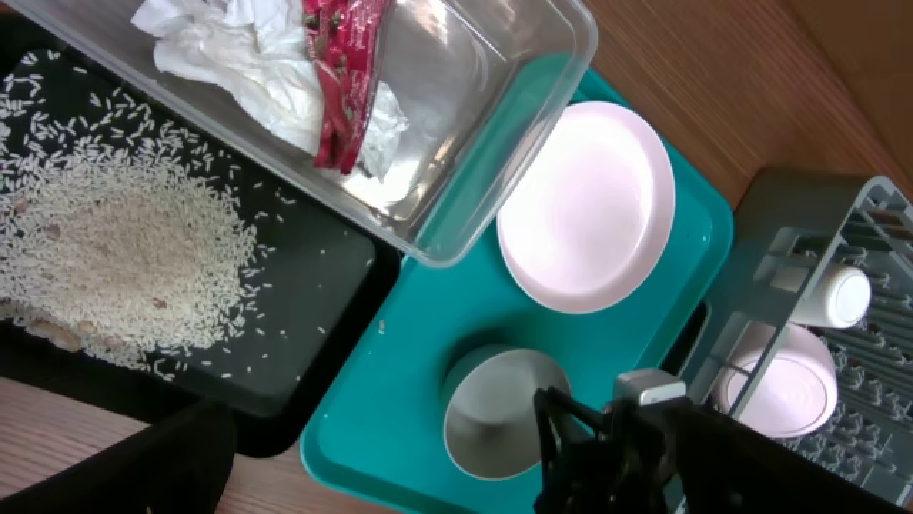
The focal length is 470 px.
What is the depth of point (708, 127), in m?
0.465
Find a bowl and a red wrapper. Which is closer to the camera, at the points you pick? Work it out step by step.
Bowl: at (588, 212), depth ≈ 42.6 cm
Red wrapper: at (344, 22), depth ≈ 28.4 cm
Comparison: 28.4 < 42.6
Closer: red wrapper
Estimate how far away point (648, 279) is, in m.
0.473
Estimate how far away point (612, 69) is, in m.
0.413
